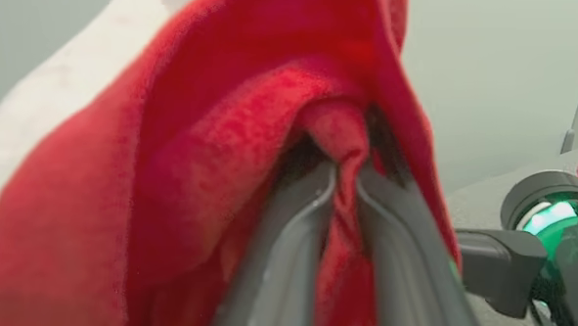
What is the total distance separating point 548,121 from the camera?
1.310 metres

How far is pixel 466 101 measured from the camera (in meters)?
1.039

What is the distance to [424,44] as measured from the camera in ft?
2.889

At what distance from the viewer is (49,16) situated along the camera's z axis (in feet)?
1.678

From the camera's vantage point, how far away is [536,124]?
4.184ft

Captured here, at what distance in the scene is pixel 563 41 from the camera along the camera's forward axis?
46.77 inches

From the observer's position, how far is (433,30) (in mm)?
877

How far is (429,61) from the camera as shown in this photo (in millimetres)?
907
